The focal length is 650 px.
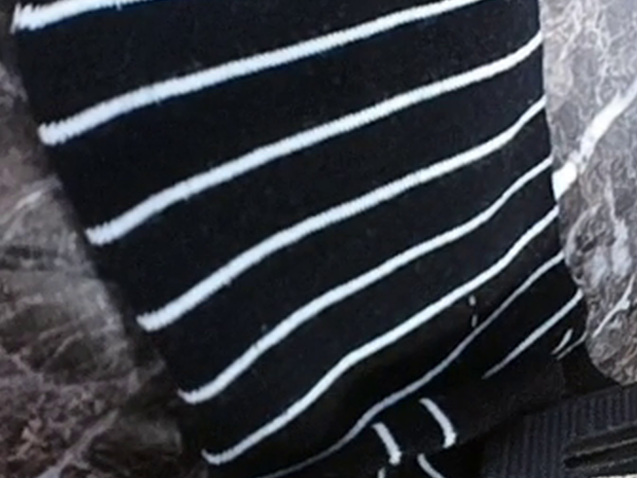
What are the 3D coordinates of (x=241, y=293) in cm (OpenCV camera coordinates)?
(-1.0, 0.7, 8.2)

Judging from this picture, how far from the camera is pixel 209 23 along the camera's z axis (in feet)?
0.228

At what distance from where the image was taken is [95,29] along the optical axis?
63mm

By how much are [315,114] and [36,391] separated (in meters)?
0.049

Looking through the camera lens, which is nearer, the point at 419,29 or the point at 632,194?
the point at 419,29

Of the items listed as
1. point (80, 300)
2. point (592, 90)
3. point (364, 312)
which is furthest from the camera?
point (592, 90)

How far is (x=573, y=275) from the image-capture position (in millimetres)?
129

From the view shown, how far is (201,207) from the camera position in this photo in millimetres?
76

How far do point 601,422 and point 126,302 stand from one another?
0.088 m

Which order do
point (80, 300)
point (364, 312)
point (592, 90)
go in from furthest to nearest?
point (592, 90), point (364, 312), point (80, 300)

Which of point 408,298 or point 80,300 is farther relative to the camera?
point 408,298

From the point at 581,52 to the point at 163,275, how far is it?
8.5 cm

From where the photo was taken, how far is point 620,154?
5.01 inches

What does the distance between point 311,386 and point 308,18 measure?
0.166 ft

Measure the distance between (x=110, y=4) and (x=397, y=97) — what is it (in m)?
0.041

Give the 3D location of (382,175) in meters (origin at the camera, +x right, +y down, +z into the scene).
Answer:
(0.009, -0.009, 0.090)

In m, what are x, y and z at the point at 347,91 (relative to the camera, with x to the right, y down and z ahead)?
(0.004, -0.019, 0.083)

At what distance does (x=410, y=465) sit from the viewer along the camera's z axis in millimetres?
101

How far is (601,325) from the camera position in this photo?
0.468ft

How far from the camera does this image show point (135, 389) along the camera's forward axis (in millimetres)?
80

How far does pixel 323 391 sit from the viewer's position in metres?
0.094

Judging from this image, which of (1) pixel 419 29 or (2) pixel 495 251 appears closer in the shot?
(1) pixel 419 29
